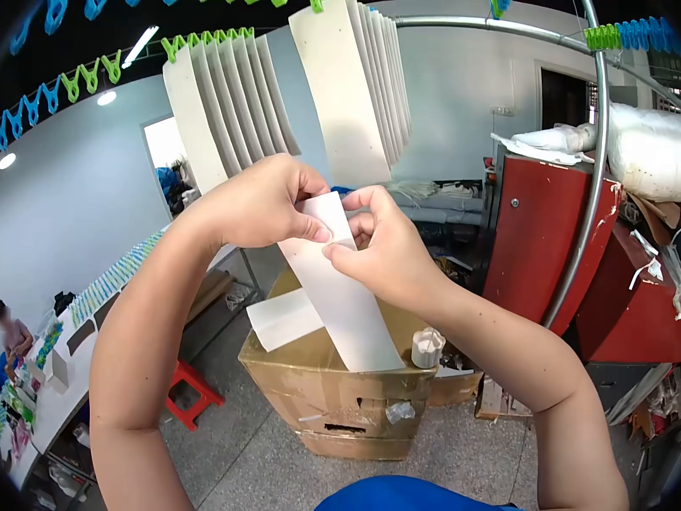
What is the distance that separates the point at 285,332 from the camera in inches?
24.15

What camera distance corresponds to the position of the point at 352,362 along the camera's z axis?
38.6cm

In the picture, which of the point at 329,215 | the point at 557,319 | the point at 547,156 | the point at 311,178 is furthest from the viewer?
the point at 557,319

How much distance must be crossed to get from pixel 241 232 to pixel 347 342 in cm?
23.6

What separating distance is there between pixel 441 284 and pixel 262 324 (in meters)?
0.491

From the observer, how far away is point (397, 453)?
2.915ft

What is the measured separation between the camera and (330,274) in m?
0.295

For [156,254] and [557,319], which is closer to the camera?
[156,254]

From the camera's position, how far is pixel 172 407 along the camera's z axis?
4.241 ft

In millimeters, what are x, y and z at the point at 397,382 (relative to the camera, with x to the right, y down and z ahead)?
(132, 294, 546)

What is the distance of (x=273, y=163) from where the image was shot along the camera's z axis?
0.211 metres

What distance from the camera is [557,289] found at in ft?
2.396

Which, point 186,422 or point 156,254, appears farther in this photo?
point 186,422

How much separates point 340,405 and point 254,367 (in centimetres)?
26.8

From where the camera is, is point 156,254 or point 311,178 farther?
point 311,178

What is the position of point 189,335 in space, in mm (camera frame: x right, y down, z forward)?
(-1234, 651, 1800)

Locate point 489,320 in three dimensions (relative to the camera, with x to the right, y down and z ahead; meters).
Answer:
(0.141, 0.061, 0.212)

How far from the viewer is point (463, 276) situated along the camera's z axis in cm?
175.0

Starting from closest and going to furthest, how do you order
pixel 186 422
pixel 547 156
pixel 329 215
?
pixel 329 215 → pixel 547 156 → pixel 186 422

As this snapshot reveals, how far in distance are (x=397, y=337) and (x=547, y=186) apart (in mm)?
665

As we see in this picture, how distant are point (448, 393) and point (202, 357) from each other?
1.694 m

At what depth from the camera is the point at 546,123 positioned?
75.83 inches

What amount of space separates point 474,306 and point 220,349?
1.973 m
